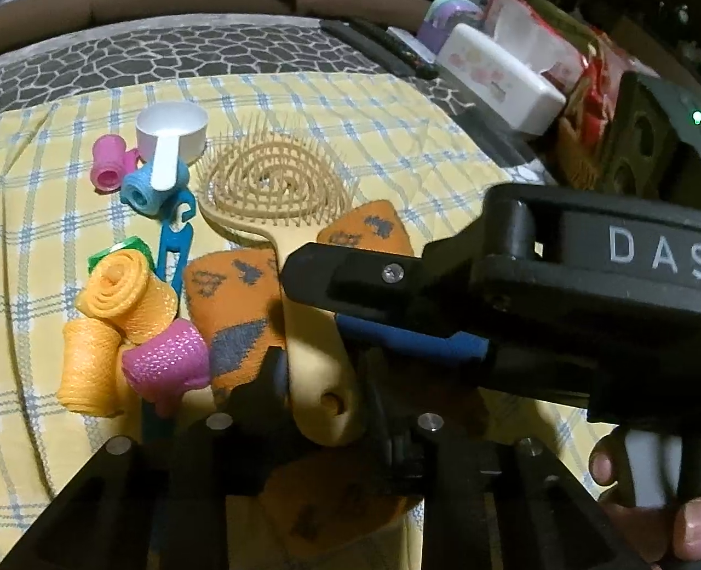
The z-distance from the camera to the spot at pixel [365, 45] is 36.7 cm.
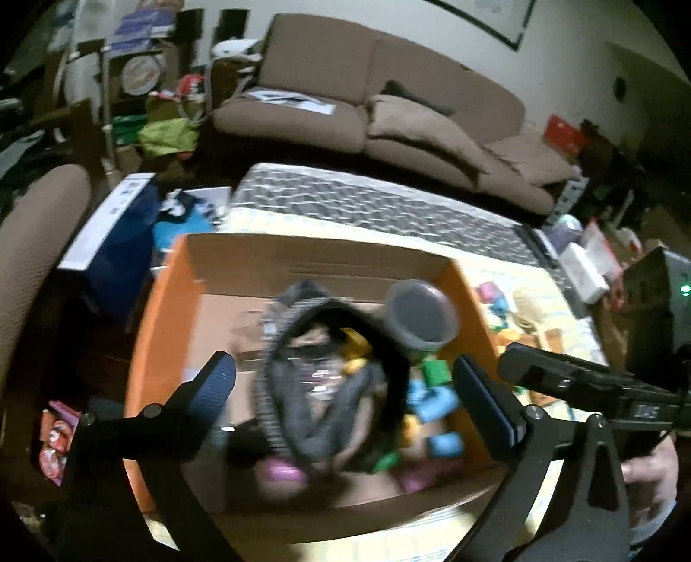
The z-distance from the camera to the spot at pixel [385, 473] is 19.8 cm.
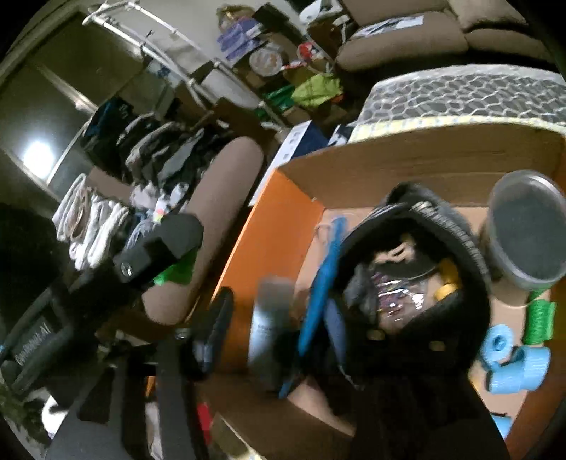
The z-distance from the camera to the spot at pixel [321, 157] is 20.0 cm.
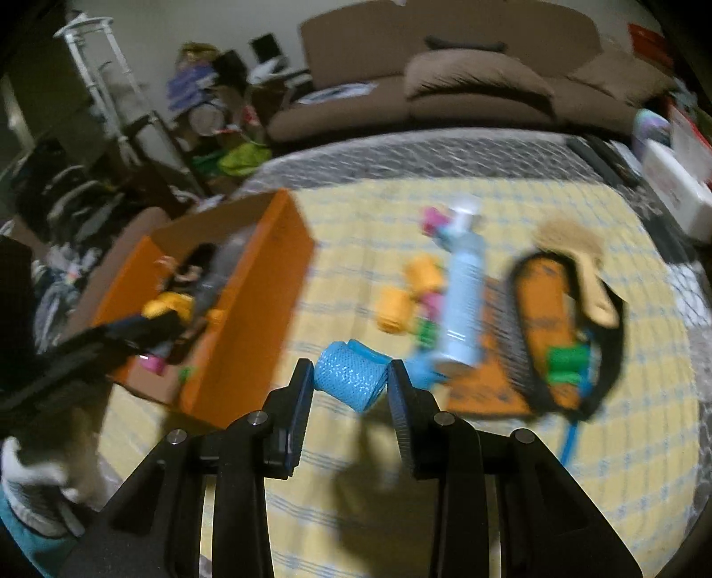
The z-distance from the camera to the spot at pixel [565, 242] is 23.3 cm.
